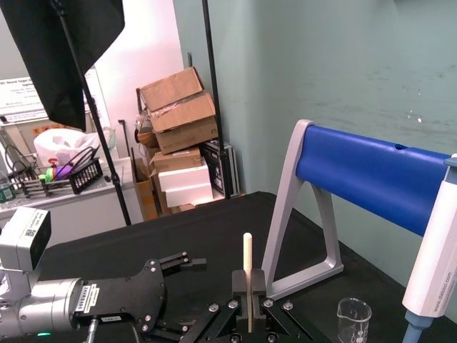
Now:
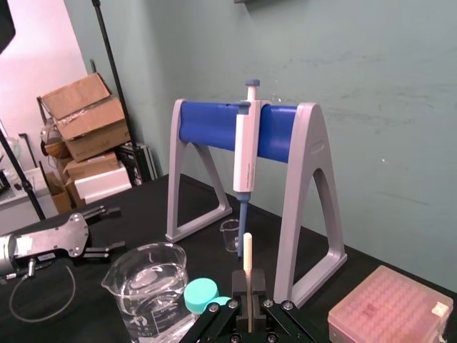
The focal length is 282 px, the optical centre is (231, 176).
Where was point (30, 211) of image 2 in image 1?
[115, 203]
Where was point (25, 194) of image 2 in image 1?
[113, 186]
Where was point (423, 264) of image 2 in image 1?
out of view
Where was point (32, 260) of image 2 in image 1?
[94, 321]
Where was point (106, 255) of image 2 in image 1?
[182, 337]
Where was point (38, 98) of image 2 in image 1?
[138, 89]
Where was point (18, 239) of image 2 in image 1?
[83, 287]
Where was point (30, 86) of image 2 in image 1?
[132, 77]
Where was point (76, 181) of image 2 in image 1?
[159, 174]
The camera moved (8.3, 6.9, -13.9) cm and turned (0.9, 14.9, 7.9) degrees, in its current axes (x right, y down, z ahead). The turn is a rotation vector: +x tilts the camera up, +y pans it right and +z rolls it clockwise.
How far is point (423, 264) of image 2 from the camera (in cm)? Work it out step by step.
In image 1: out of view, so can't triangulate
Estimated depth ≈ 68.9 cm
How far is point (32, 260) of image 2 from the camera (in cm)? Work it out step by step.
In image 1: (94, 321)
Lens distortion: small
Without the rotation = (94, 321) rotated by (-0.9, -14.9, -7.9) degrees = (14, 379)
Parallax in y = 379 - 260 = 119 px
Pixels from centre = 379 - 176 = 203 px
Depth = (focal length × move down - pixels from centre × move ahead) / parallax = (282 × 6.9 - 203 × (-13.9)) / 119 = (1945.8 - (-2821.7)) / 119 = 4767.5 / 119 = 40.1 cm
